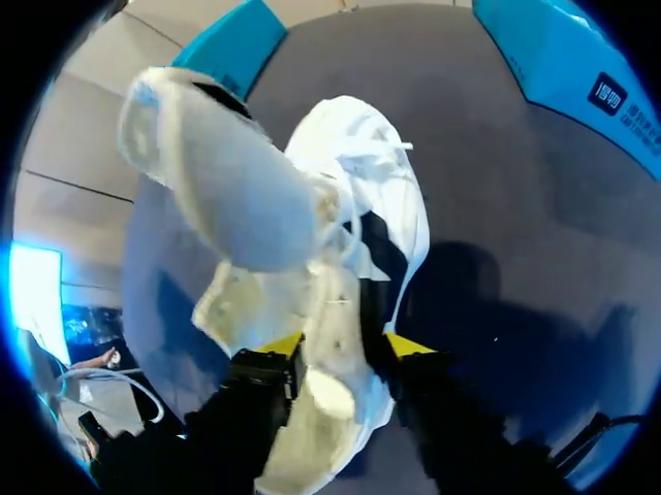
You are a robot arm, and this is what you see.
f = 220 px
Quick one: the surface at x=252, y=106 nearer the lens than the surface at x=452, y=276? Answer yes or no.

no

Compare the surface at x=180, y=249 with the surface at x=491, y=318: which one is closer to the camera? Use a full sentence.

Of the surface at x=180, y=249 and the surface at x=491, y=318, the camera is closer to the surface at x=491, y=318.

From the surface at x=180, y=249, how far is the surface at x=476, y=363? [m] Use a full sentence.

A string stretched from the surface at x=180, y=249 to the surface at x=476, y=363 would measure 0.415 m.

